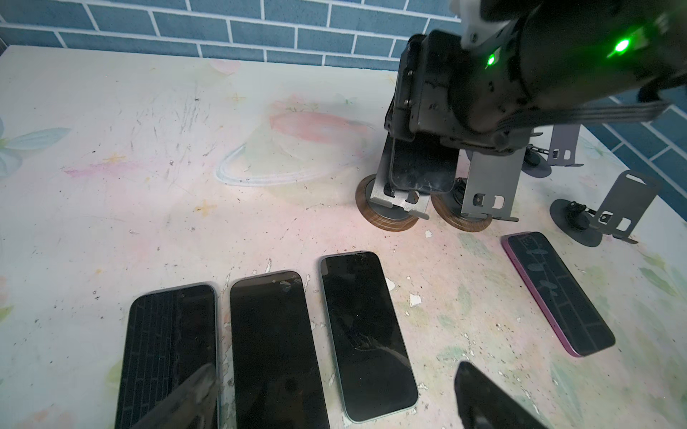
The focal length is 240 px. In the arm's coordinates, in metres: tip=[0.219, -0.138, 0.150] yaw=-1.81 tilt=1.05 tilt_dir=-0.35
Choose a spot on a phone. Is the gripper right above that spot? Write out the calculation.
Phone: pixel (422, 171)
Going straight down, the gripper lands at: (301, 390)
Gap right in the picture ≈ 0.098 m
Gap up in the picture ≈ 0.167 m
Picture right, in the arm's axes = (cos(yaw), sin(yaw)) = (cos(-1.81), sin(-1.81)) = (-0.237, -0.972)
Picture up, in the arm's axes = (-sin(yaw), cos(yaw)) = (0.972, -0.237)
Move = gap right · picture right + gap up · picture up = 0.098 · (-0.237, -0.972) + 0.167 · (0.972, -0.237) = (0.139, -0.135) m
New position = tip + move = (0.219, -0.138) + (0.139, -0.135) = (0.358, -0.273) m
Distance to move = √(0.139² + (-0.135)²) = 0.194 m
Lined up (within 0.02 m)? 0.194 ≥ 0.02, so no
